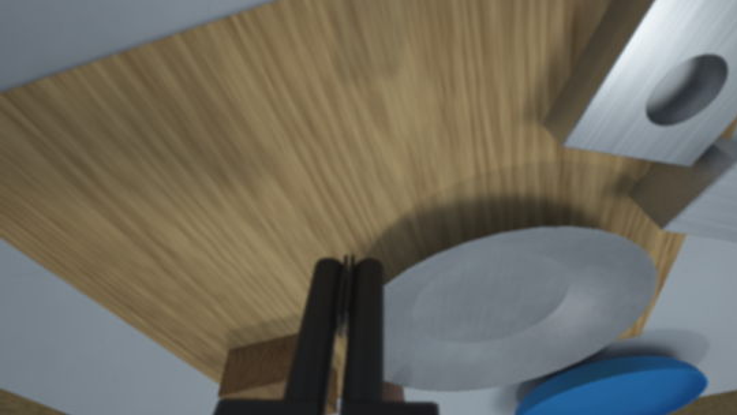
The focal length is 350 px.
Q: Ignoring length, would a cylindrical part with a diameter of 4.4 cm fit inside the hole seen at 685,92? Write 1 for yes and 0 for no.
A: 0
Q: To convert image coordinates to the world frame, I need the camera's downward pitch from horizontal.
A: 48°
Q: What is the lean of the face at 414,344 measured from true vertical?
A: 65°
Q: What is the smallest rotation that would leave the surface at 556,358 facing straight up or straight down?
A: 29°
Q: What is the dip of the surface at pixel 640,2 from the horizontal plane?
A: 90°
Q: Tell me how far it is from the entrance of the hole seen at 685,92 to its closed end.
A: 1.0 cm
